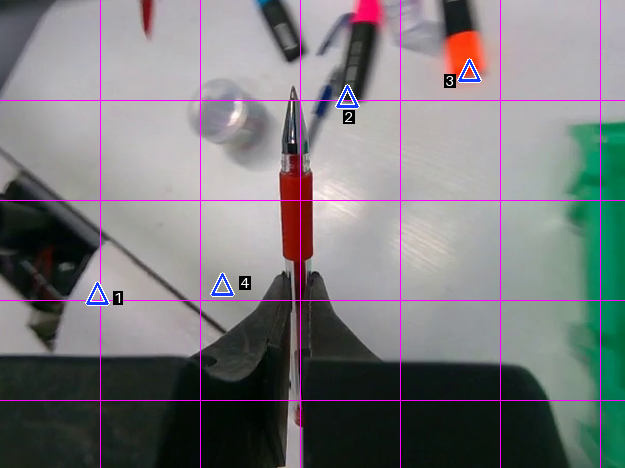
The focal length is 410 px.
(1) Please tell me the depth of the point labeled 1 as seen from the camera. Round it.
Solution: around 46 centimeters
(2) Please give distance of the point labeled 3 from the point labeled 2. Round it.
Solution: around 11 centimeters
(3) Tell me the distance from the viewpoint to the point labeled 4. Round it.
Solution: around 40 centimeters
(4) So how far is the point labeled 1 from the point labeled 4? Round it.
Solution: around 16 centimeters
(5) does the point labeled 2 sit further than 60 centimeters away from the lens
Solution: no
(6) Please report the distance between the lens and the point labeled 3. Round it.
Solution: around 34 centimeters
